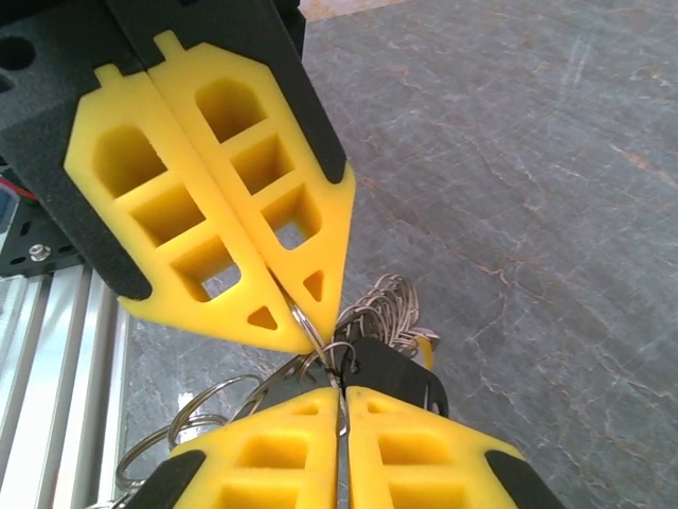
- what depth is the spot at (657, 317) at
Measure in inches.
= 9.4
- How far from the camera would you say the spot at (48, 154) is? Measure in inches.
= 2.6
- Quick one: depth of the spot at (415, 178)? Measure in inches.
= 13.2
